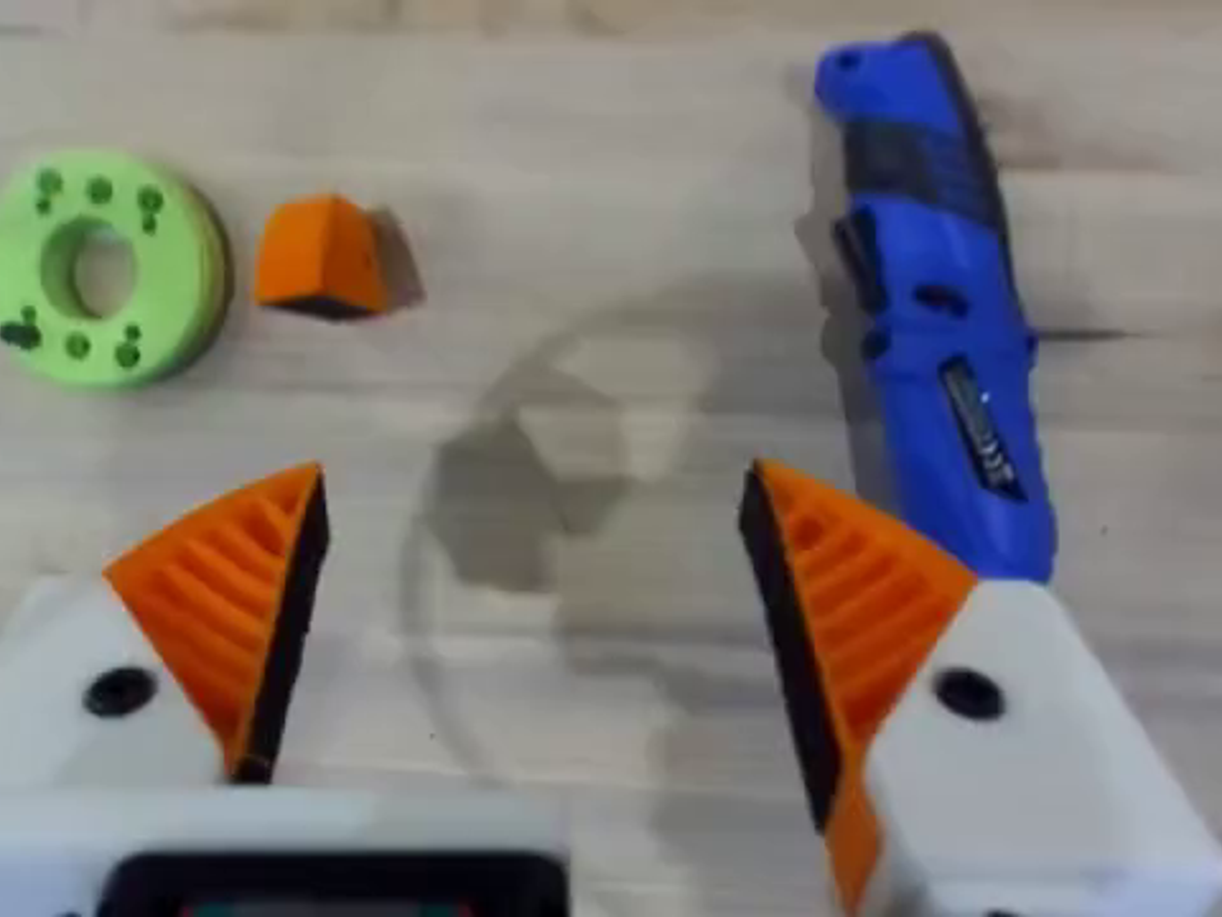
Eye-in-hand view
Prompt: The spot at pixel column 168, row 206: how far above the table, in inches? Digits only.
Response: 0.8

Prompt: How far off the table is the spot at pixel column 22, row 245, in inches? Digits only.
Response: 0.8

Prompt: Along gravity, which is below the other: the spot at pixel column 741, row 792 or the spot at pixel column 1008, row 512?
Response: spot at pixel column 741, row 792

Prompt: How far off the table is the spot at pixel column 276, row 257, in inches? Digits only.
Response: 3.1

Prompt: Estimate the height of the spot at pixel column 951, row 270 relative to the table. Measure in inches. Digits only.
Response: 1.6

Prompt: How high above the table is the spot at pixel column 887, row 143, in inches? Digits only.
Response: 1.3

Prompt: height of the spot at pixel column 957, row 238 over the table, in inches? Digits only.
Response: 1.5

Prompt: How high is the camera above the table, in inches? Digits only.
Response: 13.8

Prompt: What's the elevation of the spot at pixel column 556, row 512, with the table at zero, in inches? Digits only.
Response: 0.0

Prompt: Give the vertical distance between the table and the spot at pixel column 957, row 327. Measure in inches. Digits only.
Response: 1.6

